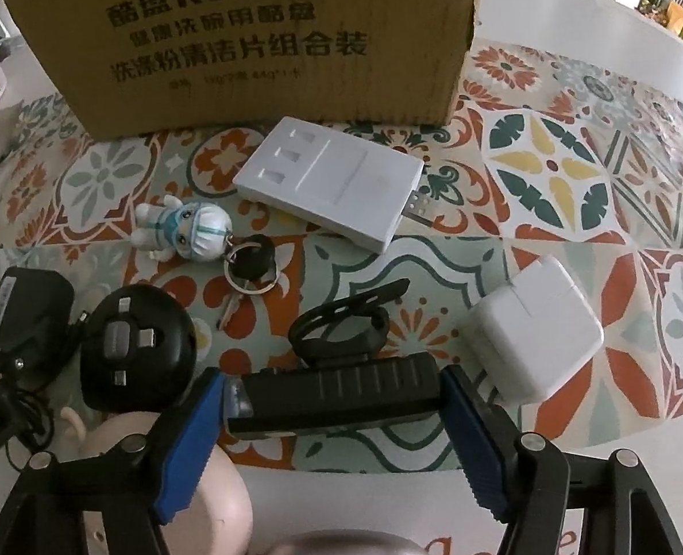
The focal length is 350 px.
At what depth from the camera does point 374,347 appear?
12.1cm

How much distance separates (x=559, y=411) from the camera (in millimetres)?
123

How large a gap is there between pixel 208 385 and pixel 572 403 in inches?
5.73

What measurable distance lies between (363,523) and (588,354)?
0.345ft

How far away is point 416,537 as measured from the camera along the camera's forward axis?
0.108m

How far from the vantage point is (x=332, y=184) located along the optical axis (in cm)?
14.8

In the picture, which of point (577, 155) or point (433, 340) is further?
point (577, 155)

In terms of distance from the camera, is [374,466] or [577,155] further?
[577,155]

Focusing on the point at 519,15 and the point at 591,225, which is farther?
the point at 519,15

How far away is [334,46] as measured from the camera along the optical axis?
13.2cm

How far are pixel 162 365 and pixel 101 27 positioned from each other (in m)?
0.162

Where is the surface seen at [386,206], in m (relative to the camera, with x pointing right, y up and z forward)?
(0.018, 0.029, 0.143)

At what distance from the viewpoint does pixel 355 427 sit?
0.372 feet

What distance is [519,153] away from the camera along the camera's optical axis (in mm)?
175

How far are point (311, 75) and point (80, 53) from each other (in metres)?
0.129

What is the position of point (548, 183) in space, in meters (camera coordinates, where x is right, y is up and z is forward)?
(0.114, 0.052, 0.166)

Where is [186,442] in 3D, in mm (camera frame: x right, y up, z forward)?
(-40, -43, 79)

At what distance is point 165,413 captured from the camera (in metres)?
0.086

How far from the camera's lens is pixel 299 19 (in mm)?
119

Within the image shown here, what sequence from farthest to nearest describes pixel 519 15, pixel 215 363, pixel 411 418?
pixel 519 15, pixel 215 363, pixel 411 418

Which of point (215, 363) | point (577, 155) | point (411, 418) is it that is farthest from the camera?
point (577, 155)

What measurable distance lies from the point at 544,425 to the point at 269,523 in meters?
0.118

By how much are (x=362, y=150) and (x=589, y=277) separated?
0.128 metres
